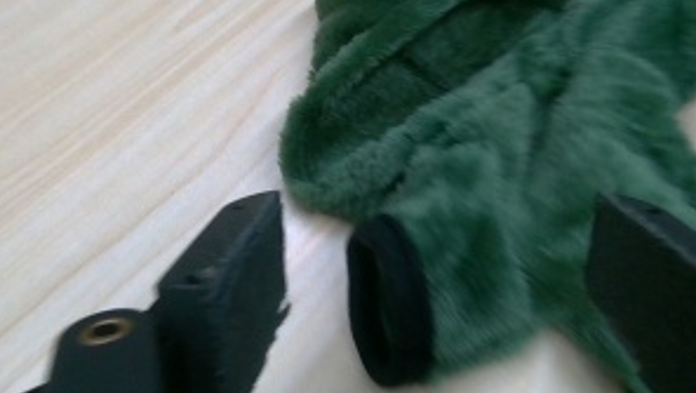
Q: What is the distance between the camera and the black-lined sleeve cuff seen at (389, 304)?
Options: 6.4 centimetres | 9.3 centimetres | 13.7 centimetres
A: 13.7 centimetres
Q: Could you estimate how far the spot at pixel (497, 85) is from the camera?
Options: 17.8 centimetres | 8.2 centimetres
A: 17.8 centimetres
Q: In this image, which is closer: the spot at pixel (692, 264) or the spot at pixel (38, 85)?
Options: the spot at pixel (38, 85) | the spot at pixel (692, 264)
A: the spot at pixel (692, 264)
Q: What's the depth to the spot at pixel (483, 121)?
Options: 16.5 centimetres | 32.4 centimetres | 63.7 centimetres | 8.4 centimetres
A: 16.5 centimetres
